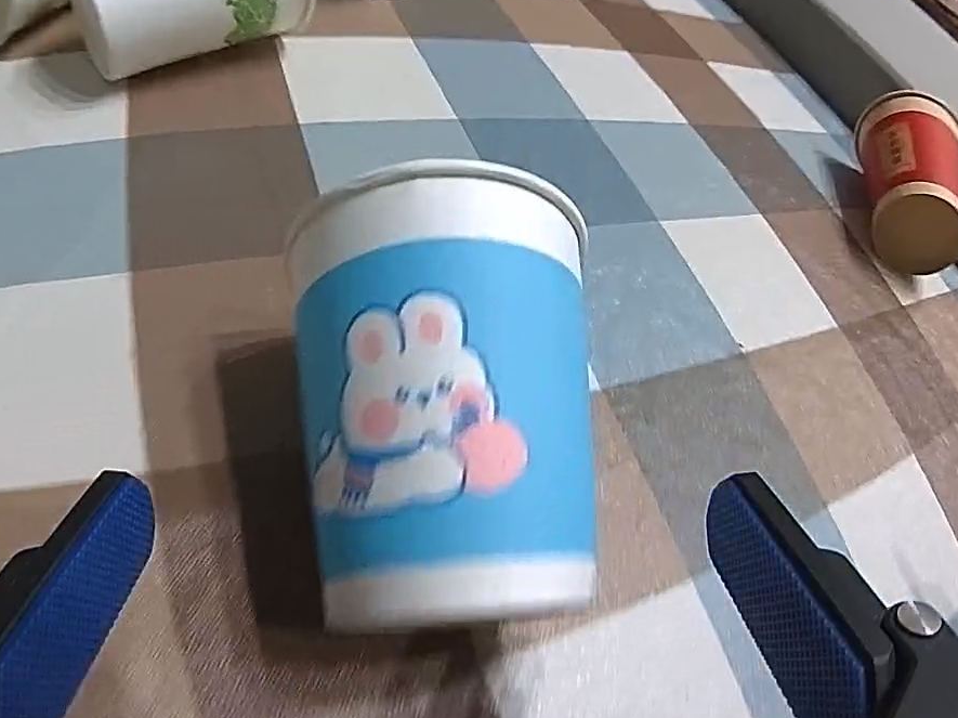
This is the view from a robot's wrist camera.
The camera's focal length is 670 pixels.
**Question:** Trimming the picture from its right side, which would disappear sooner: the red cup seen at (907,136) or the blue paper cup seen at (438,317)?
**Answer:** the red cup

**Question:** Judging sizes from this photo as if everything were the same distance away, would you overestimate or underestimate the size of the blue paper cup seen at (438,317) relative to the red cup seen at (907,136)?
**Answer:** overestimate

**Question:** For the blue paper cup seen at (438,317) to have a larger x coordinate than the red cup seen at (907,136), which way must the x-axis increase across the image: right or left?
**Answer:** left

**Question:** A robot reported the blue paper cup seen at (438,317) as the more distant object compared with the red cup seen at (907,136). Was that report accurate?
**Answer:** no

